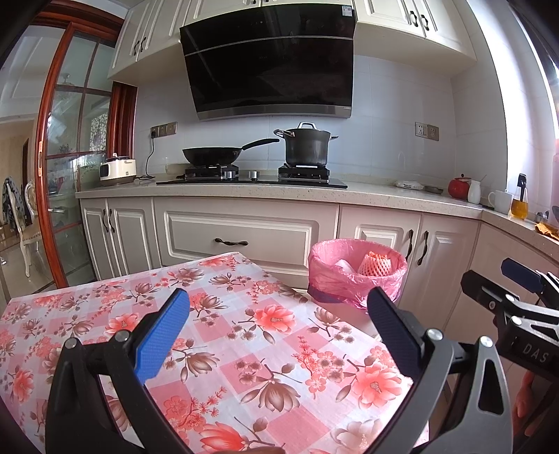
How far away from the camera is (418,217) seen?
0.625 metres

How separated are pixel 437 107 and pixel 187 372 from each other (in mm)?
1642

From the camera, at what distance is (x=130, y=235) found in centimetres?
90.3

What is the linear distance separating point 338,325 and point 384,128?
1.149m

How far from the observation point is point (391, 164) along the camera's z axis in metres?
1.099

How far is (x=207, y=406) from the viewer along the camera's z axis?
0.627 ft

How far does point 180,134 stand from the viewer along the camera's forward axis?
4.249 feet

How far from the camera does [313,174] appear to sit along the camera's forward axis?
2.845 feet

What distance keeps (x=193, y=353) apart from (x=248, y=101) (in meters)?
1.187

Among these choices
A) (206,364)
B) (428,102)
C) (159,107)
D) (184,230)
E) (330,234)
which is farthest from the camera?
(159,107)

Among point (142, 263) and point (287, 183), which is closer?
point (287, 183)

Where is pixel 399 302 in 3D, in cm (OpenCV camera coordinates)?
(48.5, 29.3, 73.0)

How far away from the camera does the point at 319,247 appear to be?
55.1 cm

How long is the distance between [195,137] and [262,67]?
65.3cm

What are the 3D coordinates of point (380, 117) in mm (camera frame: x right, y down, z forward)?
(599, -658, 1033)

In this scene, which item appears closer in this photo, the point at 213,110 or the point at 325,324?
the point at 325,324

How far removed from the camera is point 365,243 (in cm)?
58.9
